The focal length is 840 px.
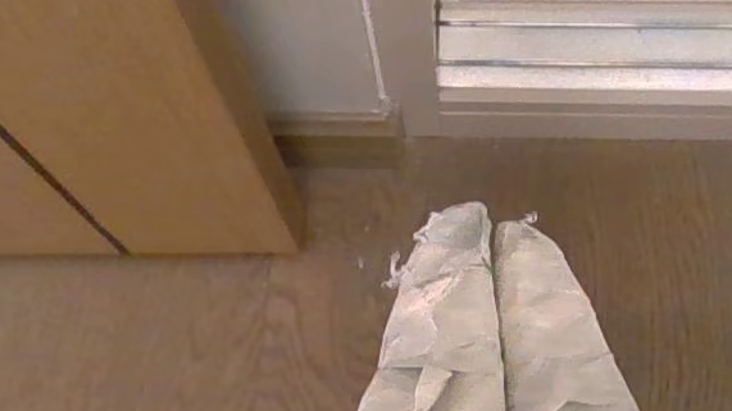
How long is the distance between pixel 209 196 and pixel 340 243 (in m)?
0.172

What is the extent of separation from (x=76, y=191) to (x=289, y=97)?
0.202 meters

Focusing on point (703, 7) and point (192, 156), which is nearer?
point (192, 156)

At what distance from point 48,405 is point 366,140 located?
38.1 cm

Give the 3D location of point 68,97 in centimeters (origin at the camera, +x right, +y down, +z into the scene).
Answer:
(-18.6, -6.6, 53.6)

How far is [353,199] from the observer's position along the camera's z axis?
2.692 feet

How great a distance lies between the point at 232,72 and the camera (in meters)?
0.553

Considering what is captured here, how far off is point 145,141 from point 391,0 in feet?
0.703

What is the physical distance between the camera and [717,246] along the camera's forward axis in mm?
764

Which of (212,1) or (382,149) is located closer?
(212,1)

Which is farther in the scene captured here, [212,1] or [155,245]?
[155,245]

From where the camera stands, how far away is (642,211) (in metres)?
0.787

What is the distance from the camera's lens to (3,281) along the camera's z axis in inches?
32.06

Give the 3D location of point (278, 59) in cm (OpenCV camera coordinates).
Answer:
(-7.2, -11.9, 70.4)

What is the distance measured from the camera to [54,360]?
0.775m

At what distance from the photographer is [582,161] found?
816 millimetres

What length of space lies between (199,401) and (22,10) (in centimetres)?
40.1

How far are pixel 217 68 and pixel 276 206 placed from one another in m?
0.183

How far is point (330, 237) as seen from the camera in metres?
0.804

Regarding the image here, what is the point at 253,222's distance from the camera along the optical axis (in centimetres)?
71.6

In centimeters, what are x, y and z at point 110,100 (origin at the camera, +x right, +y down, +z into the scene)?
(-16.0, -6.5, 53.7)
